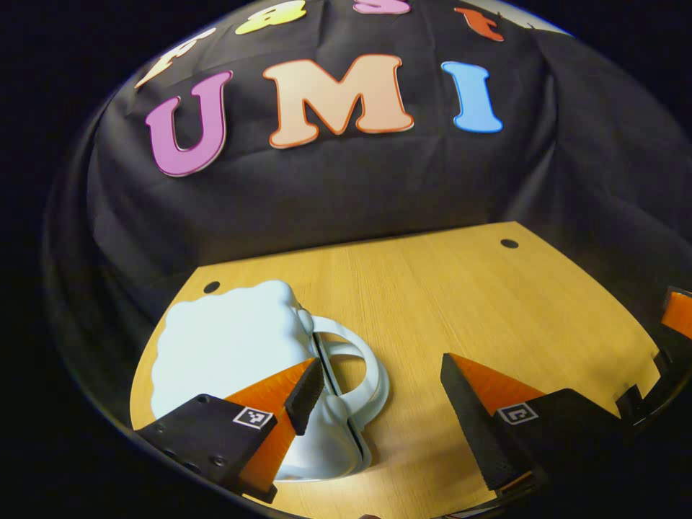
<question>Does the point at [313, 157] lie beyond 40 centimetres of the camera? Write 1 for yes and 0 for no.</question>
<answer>1</answer>
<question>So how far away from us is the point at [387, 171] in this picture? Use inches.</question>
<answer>around 20.8 inches</answer>
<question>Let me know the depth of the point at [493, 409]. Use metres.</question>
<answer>around 0.062 metres</answer>
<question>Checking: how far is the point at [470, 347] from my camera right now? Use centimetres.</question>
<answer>around 31.0 centimetres</answer>
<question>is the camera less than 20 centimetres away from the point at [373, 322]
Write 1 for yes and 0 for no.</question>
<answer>0</answer>
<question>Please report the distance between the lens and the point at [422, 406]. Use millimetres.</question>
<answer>around 241 millimetres</answer>
